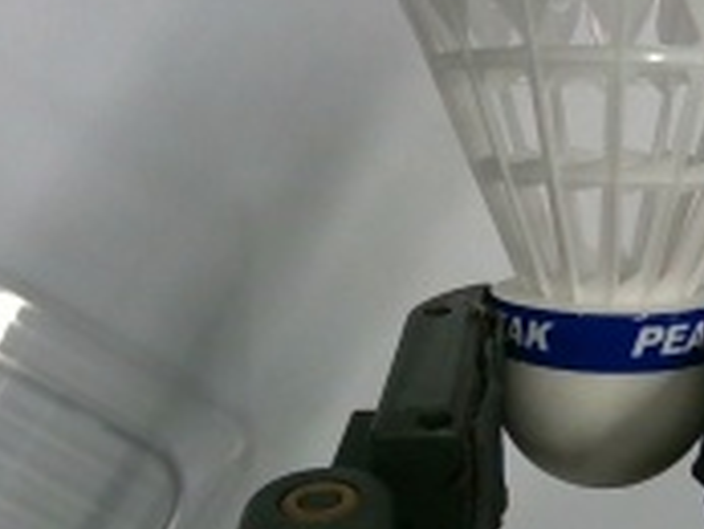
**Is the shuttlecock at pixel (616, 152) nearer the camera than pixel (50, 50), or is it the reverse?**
The shuttlecock at pixel (616, 152)

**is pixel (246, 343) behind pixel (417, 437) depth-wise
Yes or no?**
Yes

